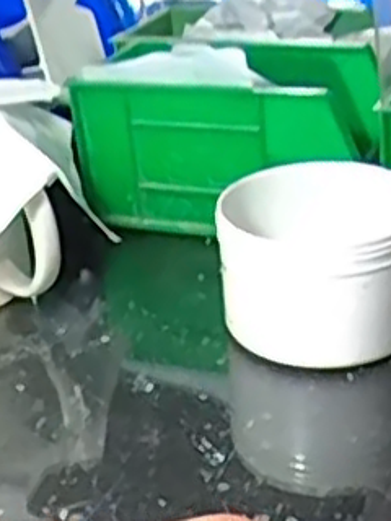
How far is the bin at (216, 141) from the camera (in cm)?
57.2
